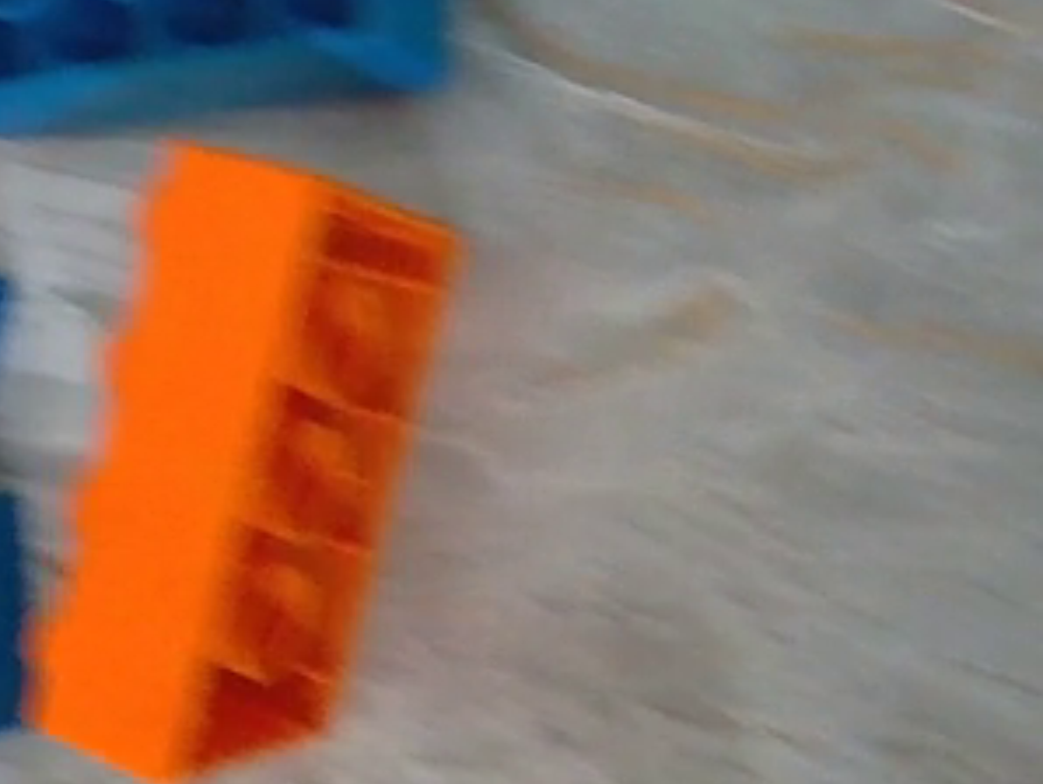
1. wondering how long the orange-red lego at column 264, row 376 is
6.3 centimetres
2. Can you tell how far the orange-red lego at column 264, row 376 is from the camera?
13.4 centimetres
